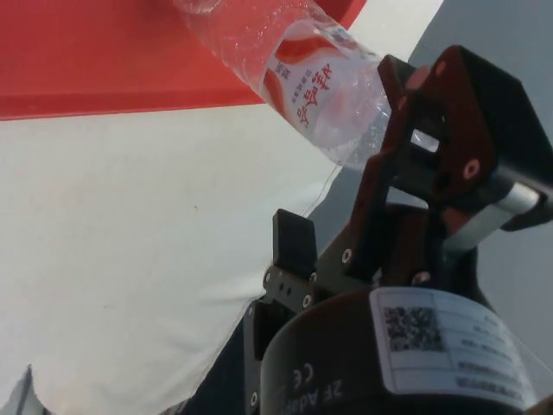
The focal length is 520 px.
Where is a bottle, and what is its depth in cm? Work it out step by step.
Pixel: (302, 62)
Endpoints: (259, 95), (329, 17)
Apparent size = sqrt((329 - 259)^2 + (95 - 17)^2) = 105 px
Actual size: about 6.1 cm
Distance from the camera = focal length * actual size / apparent size = 520 * 6.1 / 105 = 30.2 cm
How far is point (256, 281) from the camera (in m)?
0.901
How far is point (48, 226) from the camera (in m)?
0.455
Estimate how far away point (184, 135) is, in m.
0.488
